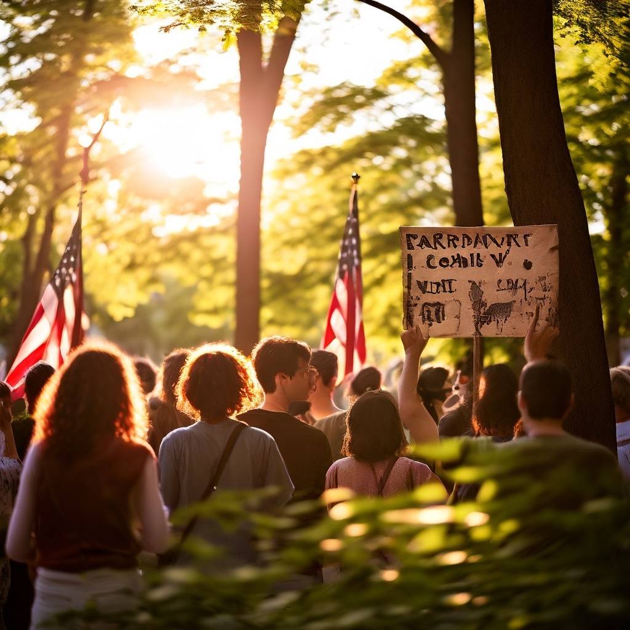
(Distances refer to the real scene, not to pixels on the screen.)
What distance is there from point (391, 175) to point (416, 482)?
14.8m

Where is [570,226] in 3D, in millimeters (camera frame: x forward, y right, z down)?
(6770, 1756, -606)

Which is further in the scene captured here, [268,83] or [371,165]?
[371,165]

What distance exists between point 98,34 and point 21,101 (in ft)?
6.28

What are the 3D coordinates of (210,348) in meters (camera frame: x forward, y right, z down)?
(5.10, -0.54, 0.17)

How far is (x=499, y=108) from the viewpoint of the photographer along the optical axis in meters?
6.97

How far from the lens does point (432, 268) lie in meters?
6.38

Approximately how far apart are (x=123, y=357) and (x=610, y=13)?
5527mm

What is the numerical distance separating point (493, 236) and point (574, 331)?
3.16 ft

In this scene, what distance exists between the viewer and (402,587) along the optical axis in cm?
252

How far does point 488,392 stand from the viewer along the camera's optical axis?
211 inches

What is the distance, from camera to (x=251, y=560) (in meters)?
4.63

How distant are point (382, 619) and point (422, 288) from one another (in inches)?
158

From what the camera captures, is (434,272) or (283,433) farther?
(434,272)

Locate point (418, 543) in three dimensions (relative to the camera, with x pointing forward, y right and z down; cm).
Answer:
(258, 27, 60)

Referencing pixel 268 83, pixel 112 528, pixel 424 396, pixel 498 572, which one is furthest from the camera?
pixel 268 83

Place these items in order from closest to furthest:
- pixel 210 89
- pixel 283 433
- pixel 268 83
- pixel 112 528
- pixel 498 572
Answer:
1. pixel 498 572
2. pixel 112 528
3. pixel 283 433
4. pixel 268 83
5. pixel 210 89

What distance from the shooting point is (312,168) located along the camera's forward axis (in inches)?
776

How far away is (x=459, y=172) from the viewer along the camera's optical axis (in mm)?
12359

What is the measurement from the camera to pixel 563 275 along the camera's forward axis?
6.74 metres

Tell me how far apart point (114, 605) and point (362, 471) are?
250cm

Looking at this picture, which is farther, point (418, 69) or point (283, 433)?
point (418, 69)

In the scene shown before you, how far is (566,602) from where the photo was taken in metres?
2.42
